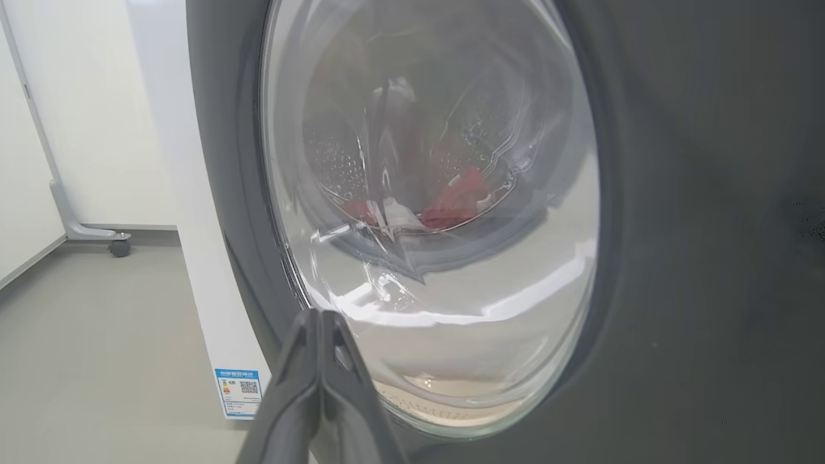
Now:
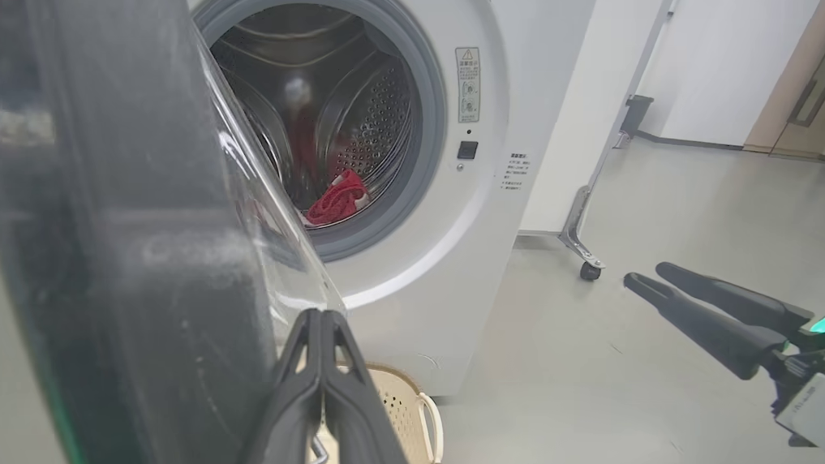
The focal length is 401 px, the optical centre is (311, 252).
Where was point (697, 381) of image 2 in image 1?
out of view
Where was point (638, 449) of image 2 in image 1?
out of view
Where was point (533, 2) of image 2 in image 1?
out of view
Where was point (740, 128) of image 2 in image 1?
out of view
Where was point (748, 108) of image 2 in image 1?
out of view
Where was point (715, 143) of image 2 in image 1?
out of view
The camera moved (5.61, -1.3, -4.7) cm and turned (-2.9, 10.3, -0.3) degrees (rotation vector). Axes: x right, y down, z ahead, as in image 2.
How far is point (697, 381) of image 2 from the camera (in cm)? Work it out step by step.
Same point in image 1: out of view, so can't triangulate
Depth by eye: about 77.4 cm
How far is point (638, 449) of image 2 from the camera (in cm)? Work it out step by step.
Same point in image 1: out of view, so can't triangulate
Depth by eye: about 63.1 cm
